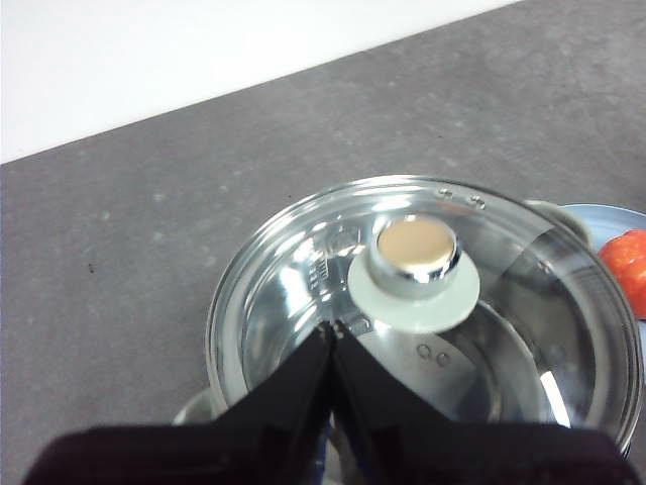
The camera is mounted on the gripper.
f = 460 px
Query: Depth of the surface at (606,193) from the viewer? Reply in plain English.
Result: The depth of the surface at (606,193) is 536 millimetres.
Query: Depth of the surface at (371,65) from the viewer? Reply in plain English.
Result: The depth of the surface at (371,65) is 801 millimetres.
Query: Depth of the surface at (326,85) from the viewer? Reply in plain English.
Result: The depth of the surface at (326,85) is 761 millimetres.
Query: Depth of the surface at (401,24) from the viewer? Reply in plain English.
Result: The depth of the surface at (401,24) is 854 millimetres.
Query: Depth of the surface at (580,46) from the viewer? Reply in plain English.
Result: The depth of the surface at (580,46) is 795 millimetres.
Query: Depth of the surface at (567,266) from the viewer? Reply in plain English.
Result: The depth of the surface at (567,266) is 295 millimetres.
